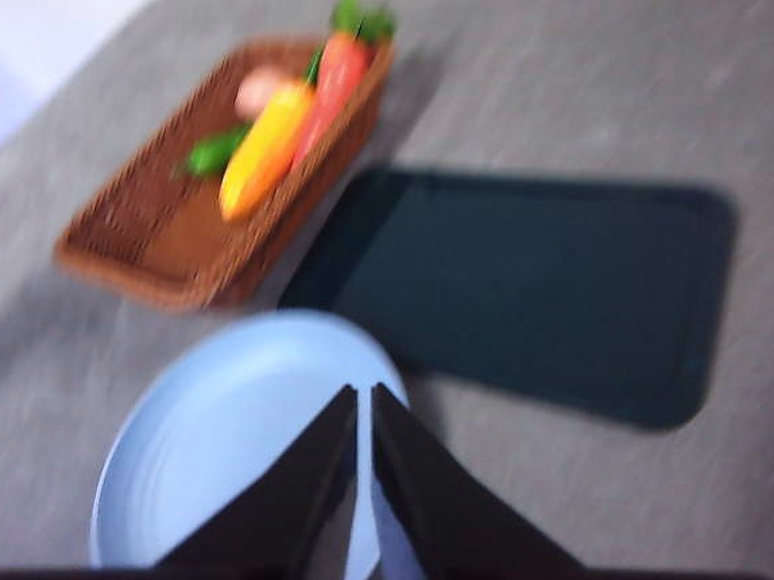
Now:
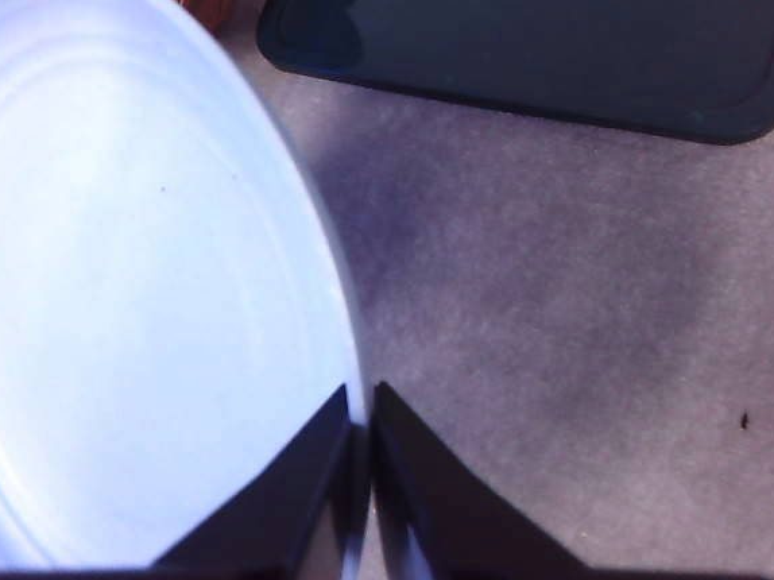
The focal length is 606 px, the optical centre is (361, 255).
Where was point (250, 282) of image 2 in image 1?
hidden
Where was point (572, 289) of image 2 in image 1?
hidden
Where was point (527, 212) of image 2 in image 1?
[495, 474]
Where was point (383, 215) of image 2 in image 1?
hidden
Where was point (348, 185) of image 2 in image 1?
hidden
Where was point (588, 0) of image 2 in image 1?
[540, 308]
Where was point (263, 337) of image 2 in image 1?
hidden
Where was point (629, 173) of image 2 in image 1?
[577, 447]
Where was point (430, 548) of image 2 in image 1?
on the gripper
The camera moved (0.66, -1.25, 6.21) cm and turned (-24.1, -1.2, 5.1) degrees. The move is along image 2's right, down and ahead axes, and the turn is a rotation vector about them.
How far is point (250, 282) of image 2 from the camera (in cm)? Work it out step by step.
In image 1: hidden, so can't triangulate
Estimated depth ≈ 14.0 cm
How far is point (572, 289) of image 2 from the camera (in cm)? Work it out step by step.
In image 1: hidden, so can't triangulate
Estimated depth ≈ 25.3 cm
